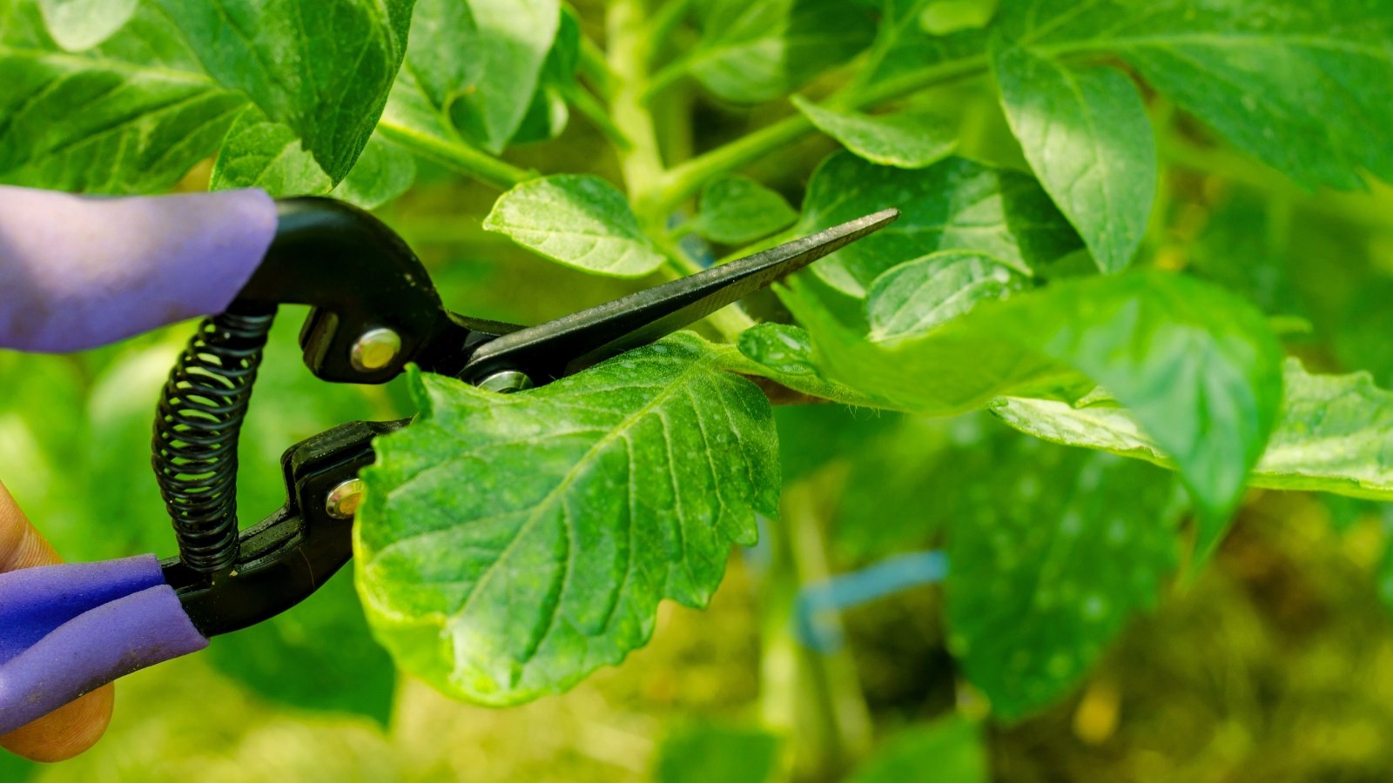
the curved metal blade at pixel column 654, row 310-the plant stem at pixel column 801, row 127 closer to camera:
the curved metal blade
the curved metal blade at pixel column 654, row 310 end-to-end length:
5 centimeters
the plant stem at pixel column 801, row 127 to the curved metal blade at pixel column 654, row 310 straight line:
5 centimeters
